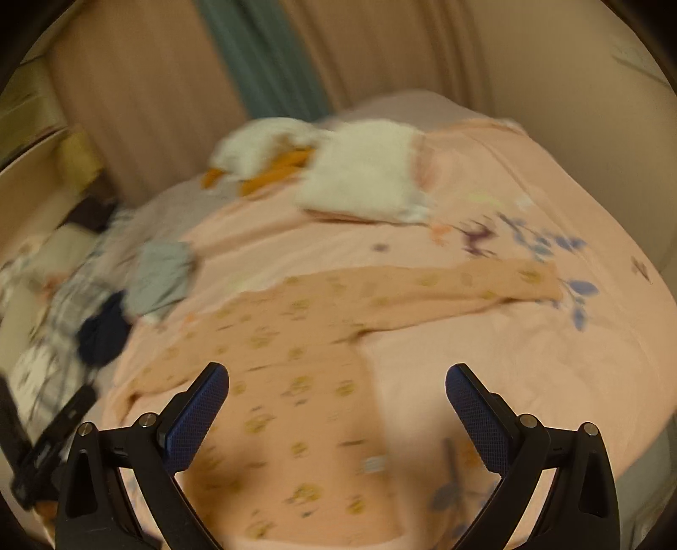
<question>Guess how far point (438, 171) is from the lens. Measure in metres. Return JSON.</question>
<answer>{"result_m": 0.520}</answer>
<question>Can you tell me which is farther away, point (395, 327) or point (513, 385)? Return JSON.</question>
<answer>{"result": "point (395, 327)"}</answer>
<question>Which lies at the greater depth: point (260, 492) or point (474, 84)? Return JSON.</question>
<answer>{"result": "point (474, 84)"}</answer>
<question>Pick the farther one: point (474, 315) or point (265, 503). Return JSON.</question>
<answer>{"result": "point (474, 315)"}</answer>
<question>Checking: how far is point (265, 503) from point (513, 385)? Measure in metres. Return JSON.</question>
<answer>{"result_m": 0.349}</answer>
